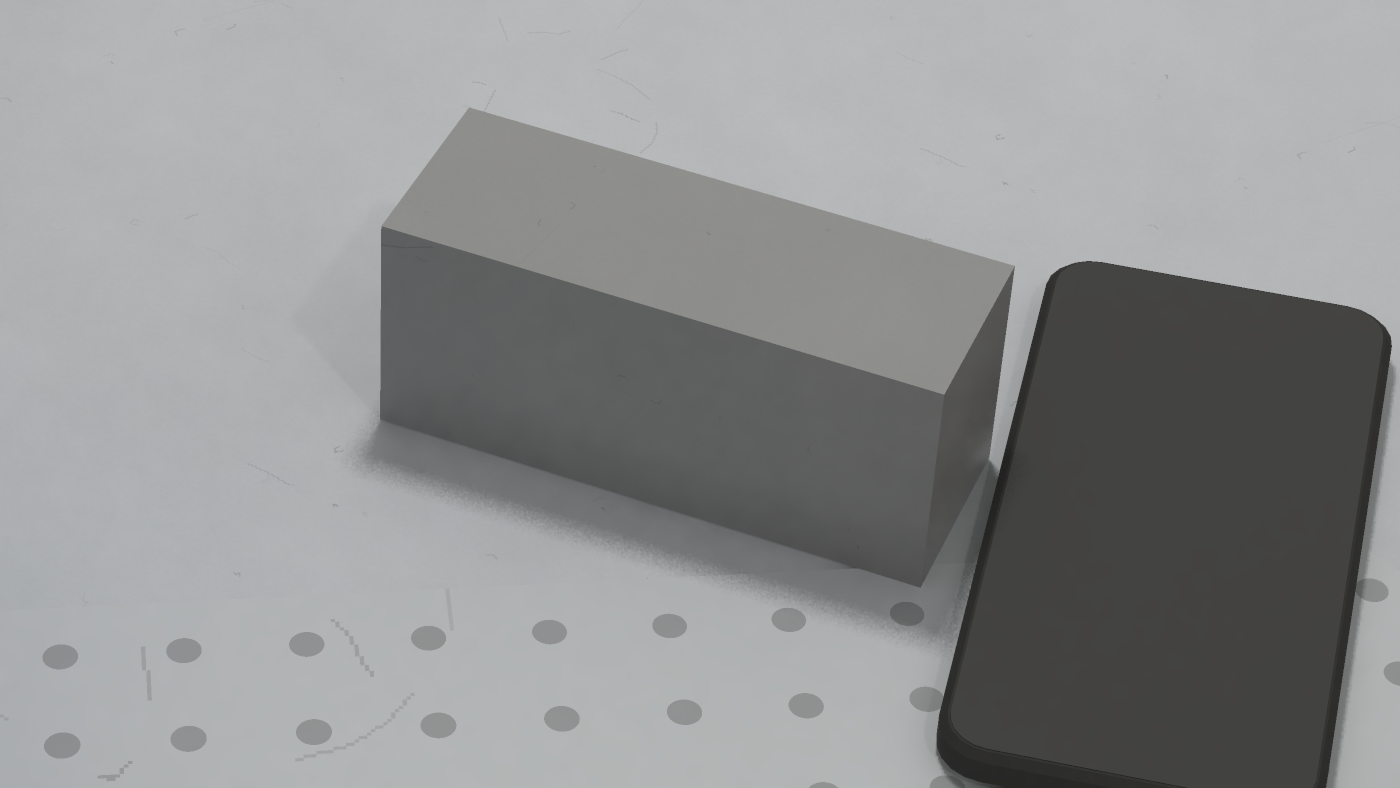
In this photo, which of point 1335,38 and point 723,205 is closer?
point 723,205

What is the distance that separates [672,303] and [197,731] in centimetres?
11.7

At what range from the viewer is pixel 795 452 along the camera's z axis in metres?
0.796

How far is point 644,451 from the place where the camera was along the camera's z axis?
811 mm

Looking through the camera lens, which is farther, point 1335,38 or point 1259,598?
point 1335,38

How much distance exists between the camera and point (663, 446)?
31.82 inches

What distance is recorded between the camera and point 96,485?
815mm

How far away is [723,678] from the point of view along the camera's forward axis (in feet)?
2.574

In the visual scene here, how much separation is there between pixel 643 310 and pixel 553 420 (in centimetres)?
3.8

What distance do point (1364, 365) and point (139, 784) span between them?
26.0 centimetres

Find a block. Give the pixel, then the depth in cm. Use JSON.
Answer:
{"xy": [692, 343], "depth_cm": 78.9}

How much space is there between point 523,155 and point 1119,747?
16.3 cm

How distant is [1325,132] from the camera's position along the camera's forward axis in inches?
36.19

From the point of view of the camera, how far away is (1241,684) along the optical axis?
77.9 cm

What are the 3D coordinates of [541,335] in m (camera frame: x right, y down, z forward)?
(-0.030, -0.011, 0.802)

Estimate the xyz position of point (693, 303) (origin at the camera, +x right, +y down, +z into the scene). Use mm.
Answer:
(-1, -17, 789)

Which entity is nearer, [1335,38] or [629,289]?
[629,289]

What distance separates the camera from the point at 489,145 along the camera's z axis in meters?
0.821
